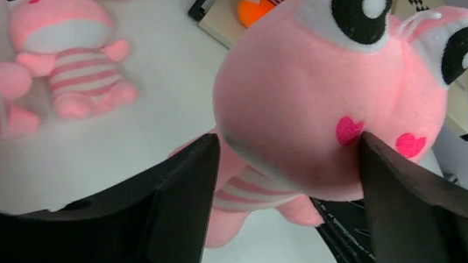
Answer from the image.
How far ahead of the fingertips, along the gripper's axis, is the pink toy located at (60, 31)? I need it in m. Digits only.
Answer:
0.247
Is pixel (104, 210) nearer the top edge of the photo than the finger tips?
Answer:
no
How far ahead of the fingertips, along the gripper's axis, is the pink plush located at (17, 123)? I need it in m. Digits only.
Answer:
0.148
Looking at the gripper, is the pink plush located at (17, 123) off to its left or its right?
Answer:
left
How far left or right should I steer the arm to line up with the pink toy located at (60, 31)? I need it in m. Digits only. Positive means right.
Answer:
-0.278
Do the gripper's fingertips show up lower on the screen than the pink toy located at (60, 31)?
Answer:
yes
